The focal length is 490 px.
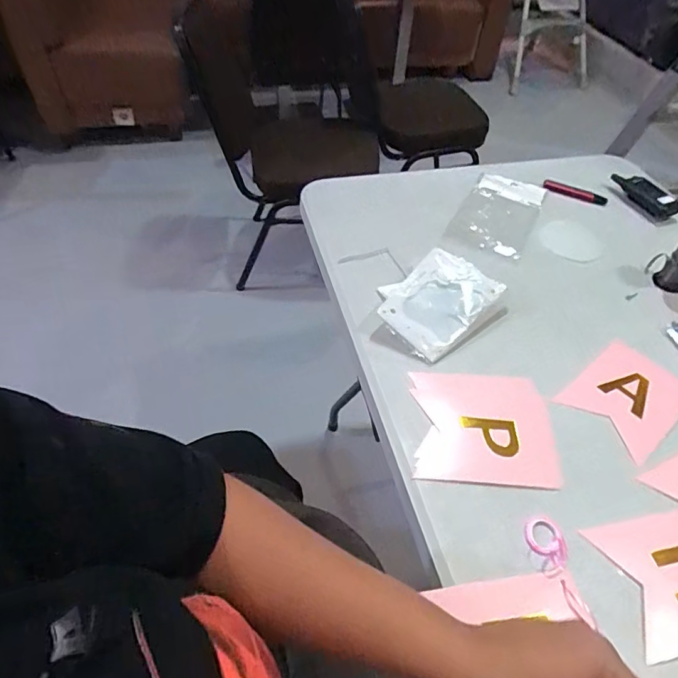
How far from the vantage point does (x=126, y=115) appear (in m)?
2.375

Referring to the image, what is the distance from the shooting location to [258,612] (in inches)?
11.75

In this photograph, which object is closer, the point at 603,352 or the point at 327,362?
the point at 603,352

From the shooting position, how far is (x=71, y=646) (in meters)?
0.182

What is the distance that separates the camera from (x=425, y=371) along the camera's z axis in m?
0.643

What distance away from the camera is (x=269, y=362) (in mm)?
1730

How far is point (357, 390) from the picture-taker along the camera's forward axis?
1308mm

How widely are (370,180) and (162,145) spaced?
1.716m

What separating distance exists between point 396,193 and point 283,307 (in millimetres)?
826

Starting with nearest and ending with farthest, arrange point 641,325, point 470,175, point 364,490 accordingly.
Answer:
point 641,325 < point 470,175 < point 364,490

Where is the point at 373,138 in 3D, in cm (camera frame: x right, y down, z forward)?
(13.0, -74.4, 180.5)

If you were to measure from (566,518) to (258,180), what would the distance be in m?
2.003

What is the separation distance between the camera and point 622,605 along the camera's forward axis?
0.478 meters

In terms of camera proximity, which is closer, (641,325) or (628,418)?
(628,418)

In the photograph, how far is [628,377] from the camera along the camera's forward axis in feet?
2.139

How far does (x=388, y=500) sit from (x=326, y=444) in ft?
0.729

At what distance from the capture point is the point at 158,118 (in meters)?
2.536

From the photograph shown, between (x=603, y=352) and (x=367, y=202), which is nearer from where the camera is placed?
(x=603, y=352)

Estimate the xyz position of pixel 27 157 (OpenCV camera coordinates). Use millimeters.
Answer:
(-1409, -825, 2247)

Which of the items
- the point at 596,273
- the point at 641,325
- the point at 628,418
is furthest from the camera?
the point at 596,273

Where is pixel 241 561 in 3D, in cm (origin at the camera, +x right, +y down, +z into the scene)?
(-5.9, 13.7, 30.8)

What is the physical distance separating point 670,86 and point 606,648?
4.345 feet

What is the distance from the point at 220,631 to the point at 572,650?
0.636ft
